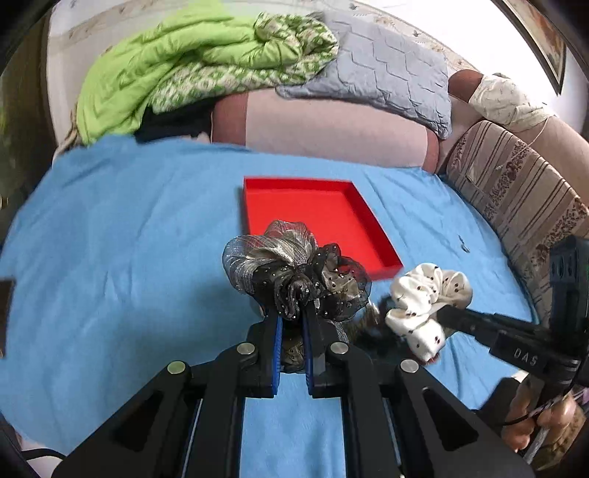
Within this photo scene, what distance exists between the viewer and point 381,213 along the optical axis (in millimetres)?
484

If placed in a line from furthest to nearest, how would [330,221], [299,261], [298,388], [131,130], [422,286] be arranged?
1. [131,130]
2. [330,221]
3. [298,388]
4. [422,286]
5. [299,261]

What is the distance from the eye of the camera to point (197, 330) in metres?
0.25

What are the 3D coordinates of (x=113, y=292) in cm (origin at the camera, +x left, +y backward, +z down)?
(25.4, -24.0, 6.6)

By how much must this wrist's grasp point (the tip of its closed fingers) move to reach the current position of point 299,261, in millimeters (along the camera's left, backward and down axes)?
(-4, -15, -25)

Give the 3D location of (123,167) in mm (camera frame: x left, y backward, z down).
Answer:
(410, -412, -190)

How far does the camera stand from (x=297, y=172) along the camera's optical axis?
21.20 inches

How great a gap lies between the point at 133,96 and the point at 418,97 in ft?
2.92

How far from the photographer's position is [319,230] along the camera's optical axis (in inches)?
15.92

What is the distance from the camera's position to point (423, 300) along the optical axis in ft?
0.53

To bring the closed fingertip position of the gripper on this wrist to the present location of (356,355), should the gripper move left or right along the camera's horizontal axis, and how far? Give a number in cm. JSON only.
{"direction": "right", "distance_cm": 2.3}

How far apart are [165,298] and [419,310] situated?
292 millimetres

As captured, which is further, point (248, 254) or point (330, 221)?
point (330, 221)

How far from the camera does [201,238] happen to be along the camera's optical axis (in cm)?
34.1

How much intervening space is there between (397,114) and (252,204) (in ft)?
1.98

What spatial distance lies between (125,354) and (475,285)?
64.5 cm

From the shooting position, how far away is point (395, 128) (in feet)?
2.04

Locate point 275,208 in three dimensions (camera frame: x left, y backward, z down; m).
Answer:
(0.033, -0.422, -0.070)

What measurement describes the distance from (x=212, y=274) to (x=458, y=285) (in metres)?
0.30

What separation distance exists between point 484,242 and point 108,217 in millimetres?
942

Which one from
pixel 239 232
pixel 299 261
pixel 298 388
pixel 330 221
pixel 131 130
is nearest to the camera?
pixel 299 261

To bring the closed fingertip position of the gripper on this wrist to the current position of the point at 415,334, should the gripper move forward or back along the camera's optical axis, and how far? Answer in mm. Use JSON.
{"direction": "forward", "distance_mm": 20}

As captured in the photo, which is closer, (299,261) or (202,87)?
(299,261)

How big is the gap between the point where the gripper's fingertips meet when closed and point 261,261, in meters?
0.03

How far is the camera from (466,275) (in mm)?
400

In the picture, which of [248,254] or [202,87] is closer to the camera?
[248,254]

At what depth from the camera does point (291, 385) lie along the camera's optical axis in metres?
0.23
